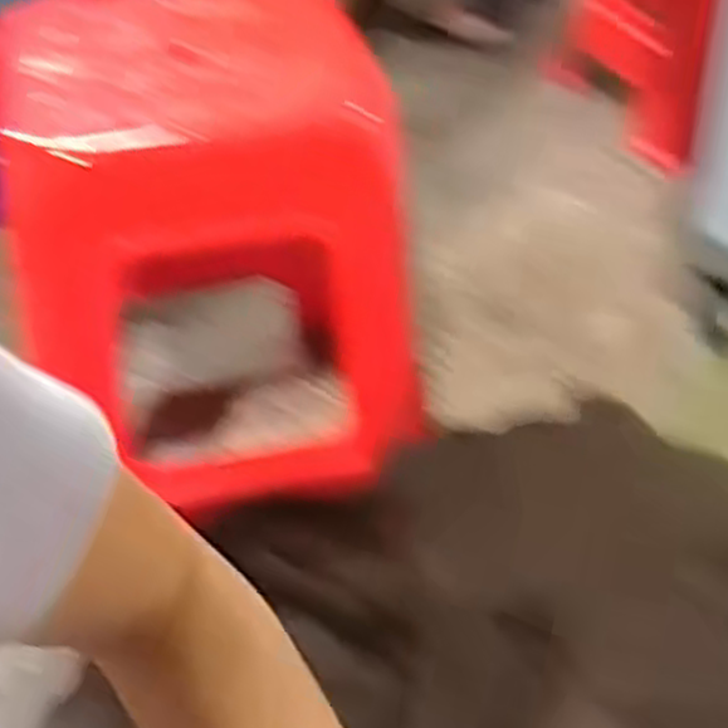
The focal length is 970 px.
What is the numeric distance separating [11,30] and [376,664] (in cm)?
63.0

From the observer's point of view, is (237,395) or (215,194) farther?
(237,395)

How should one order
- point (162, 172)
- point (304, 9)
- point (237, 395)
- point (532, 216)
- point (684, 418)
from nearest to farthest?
point (162, 172) < point (304, 9) < point (237, 395) < point (684, 418) < point (532, 216)

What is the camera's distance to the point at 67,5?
35.84 inches

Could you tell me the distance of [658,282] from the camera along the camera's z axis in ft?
4.717

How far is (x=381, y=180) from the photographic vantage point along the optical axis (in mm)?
777

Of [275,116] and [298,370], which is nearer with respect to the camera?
[275,116]

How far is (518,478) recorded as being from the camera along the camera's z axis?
2.835 feet

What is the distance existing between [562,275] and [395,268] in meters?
0.736

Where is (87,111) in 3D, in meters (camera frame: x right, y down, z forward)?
(-0.219, -0.200, 0.762)

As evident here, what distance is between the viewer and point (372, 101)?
0.788 m

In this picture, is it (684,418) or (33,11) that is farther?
(684,418)

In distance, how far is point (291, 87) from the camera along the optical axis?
0.790 metres

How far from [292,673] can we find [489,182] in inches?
57.21

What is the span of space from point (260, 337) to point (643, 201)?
28.36 inches

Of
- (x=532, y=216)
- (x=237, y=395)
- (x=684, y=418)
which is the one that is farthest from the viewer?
(x=532, y=216)

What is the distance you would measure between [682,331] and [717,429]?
0.151 meters

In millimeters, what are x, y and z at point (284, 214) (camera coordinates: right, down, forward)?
(-62, -118, 762)

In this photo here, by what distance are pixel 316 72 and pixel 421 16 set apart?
1.571m

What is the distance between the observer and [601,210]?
1.597 meters

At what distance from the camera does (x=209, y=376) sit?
49.52 inches

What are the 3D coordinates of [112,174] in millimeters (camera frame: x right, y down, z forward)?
(-190, -144, 729)

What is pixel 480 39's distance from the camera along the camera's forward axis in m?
2.097
